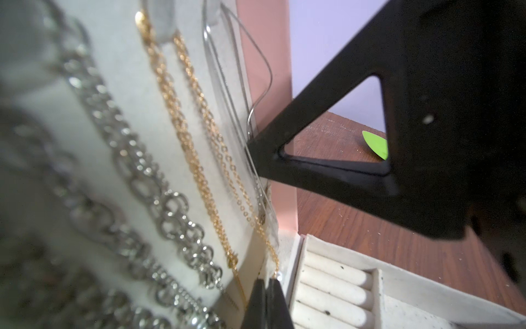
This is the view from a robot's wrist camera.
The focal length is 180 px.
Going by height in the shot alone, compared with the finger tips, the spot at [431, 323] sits lower.
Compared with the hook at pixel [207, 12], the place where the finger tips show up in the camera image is lower.
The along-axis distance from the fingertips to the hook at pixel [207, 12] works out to 1.7 centimeters.
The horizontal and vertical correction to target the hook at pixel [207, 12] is 1.9 centimeters to the left and 10.6 centimeters up.
